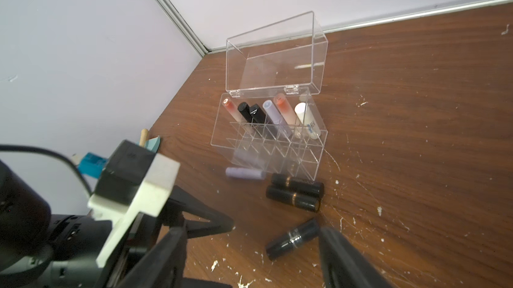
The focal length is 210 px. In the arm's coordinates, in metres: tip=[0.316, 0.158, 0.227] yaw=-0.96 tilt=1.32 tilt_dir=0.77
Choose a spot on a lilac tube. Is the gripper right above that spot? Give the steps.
Lilac tube: pixel (271, 109)
Going straight down, the gripper lands: below the image
Gap right in the image ~ -0.022 m
Gap up in the image ~ 0.224 m
Image right, in the arm's axes = (cos(yaw), sin(yaw)) = (cos(-0.96), sin(-0.96)) = (0.574, -0.819)
Image up, in the arm's axes = (-sin(yaw), cos(yaw)) = (0.819, 0.574)
Move = gap right * image right + gap up * image up = -0.022 * (0.574, -0.819) + 0.224 * (0.819, 0.574) = (0.171, 0.147) m
Target = tip + move = (0.316, 0.158) + (0.171, 0.147) = (0.487, 0.305) m
Length of the move = sqrt(0.171**2 + 0.147**2) = 0.225 m
Lined up (within 0.02 m)? 0.225 >= 0.02, so no
